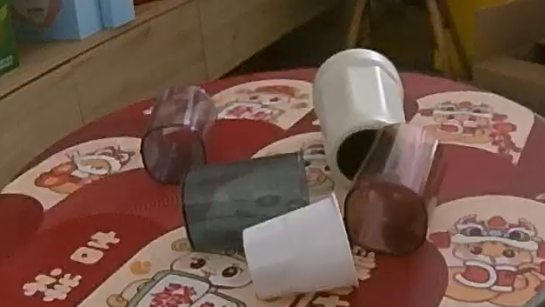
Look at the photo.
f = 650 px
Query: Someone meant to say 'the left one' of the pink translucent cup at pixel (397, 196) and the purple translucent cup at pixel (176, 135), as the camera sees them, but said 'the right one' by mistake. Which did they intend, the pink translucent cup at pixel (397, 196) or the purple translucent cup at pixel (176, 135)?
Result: the purple translucent cup
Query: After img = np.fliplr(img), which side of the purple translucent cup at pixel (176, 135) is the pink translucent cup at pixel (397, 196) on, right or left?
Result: left
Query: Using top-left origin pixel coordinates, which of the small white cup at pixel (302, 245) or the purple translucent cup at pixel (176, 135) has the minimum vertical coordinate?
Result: the purple translucent cup
